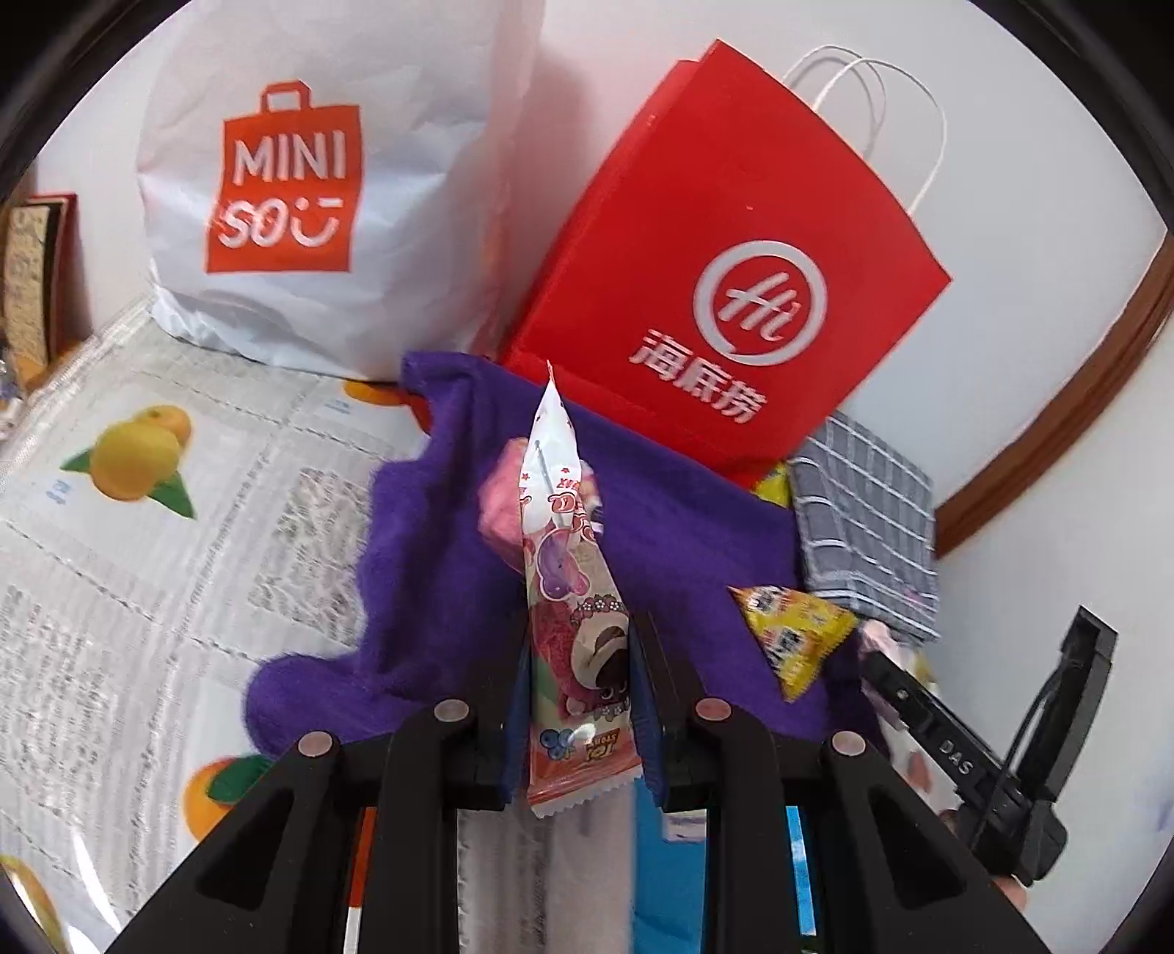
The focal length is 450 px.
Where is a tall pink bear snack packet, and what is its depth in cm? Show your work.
Location: (569, 588)
Endpoints: (528, 599), (620, 596)
Apparent span = √((620 − 528)² + (599 − 596)²) = 92 px
True span ≈ 2.3 cm
Distance from the camera = focal length × true span ÷ apparent span = 450 × 2.3 ÷ 92 = 11.2 cm
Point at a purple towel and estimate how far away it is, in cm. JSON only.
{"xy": [434, 588], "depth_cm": 18.4}
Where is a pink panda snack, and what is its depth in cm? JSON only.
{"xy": [500, 507], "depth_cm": 20.0}
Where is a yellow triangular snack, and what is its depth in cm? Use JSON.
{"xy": [797, 635], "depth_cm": 25.7}
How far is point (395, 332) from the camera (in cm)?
22.0
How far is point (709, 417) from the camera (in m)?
0.298
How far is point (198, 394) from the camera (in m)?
0.177
